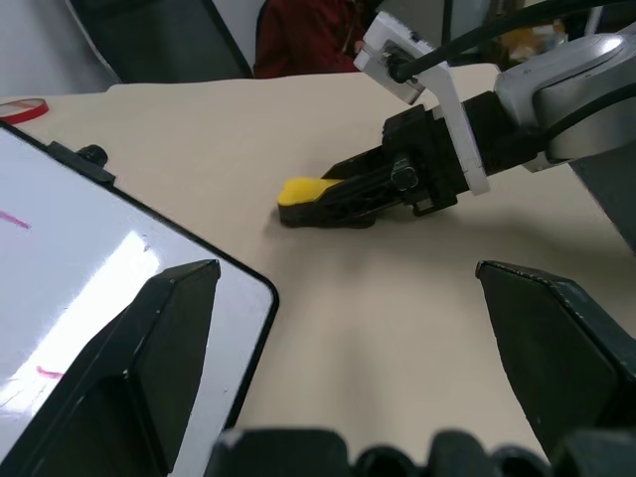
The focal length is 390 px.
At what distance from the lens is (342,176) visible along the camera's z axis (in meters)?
0.29

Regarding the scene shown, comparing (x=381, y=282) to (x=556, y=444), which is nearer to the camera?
(x=556, y=444)

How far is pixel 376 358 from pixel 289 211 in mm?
129

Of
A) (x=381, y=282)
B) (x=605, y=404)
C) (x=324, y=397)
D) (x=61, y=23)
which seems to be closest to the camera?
(x=605, y=404)

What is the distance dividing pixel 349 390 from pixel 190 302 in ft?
0.45

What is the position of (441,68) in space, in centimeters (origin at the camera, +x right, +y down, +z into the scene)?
(6.5, -9.2, 20.4)

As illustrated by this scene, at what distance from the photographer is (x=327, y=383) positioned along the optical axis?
0.20 m

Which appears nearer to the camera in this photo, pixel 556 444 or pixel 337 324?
pixel 556 444

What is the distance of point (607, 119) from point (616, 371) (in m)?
0.20

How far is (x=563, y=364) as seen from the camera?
68 mm

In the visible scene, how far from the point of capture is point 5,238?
0.17 metres

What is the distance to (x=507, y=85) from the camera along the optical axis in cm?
21.5

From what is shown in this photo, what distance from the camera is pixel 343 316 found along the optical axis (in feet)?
0.76

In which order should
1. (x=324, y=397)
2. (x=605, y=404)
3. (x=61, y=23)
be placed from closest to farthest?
(x=605, y=404), (x=324, y=397), (x=61, y=23)

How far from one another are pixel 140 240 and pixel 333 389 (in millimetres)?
127

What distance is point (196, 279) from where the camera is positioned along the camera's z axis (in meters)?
0.09

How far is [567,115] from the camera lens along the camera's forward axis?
0.20 m

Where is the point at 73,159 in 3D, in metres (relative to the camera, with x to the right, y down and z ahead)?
(-0.135, -0.046, 0.214)

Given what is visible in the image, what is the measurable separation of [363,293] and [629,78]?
17.9 cm

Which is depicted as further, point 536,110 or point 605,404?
point 536,110

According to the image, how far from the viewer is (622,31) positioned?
21.3 cm

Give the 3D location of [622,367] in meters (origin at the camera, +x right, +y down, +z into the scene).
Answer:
(0.045, 0.019, 0.057)

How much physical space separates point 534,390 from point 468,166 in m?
0.17
